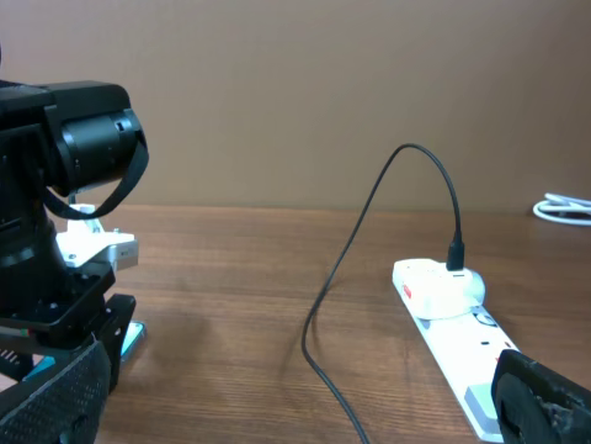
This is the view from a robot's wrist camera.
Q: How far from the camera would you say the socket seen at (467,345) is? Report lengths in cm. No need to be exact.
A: 33
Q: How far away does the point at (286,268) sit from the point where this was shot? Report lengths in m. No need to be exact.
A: 0.48
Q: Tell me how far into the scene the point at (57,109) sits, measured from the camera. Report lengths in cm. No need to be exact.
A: 23
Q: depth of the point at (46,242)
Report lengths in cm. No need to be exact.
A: 24
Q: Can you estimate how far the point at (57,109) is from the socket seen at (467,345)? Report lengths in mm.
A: 339
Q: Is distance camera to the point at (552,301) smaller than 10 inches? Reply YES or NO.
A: NO
